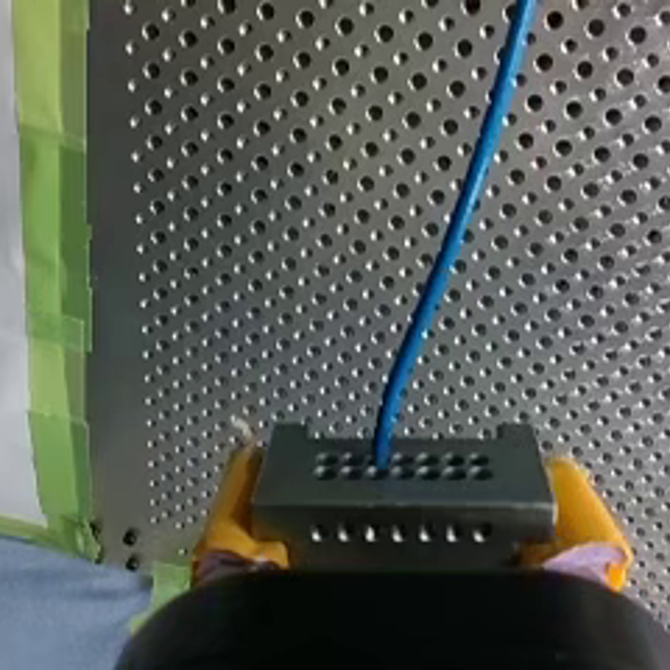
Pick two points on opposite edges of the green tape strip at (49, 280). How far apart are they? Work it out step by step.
Actual size ~ 4.2 cm
Endpoints: (27, 281), (89, 279)
Size in pixels = sqrt((89 - 27)**2 + (281 - 279)**2) = 62 px
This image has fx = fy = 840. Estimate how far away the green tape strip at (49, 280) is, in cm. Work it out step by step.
Distance = focal length * actual size / size in pixels = 840 * 4.2 / 62 = 56.9 cm
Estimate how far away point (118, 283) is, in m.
0.530
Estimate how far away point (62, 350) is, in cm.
56.9
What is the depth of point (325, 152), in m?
0.460
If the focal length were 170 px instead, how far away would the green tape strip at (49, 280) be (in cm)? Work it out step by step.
Distance = focal length * actual size / size in pixels = 170 * 4.2 / 62 = 11.5 cm
